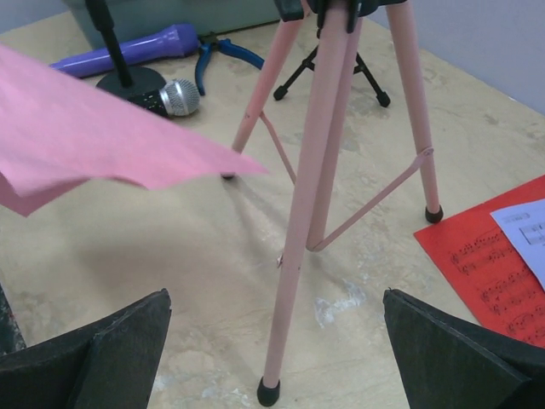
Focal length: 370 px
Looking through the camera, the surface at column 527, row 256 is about three hundred ninety-seven millimetres away.
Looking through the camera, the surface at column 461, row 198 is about four hundred forty-nine millimetres away.
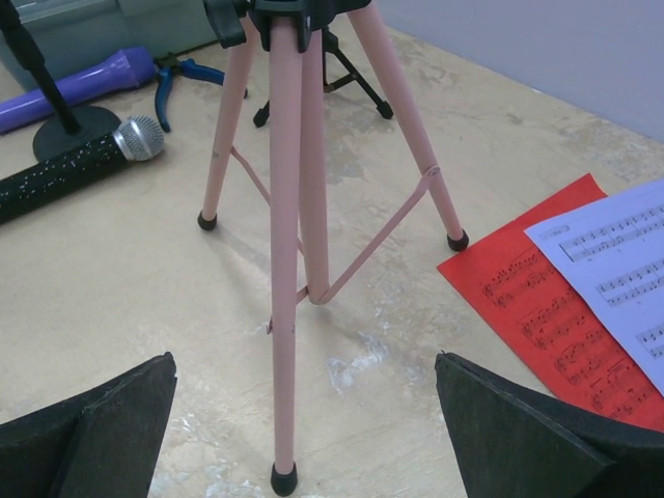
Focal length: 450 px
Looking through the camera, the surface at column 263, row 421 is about three hundred fifty-nine millimetres away.
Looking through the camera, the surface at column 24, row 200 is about four hundred sixty-six millimetres away.
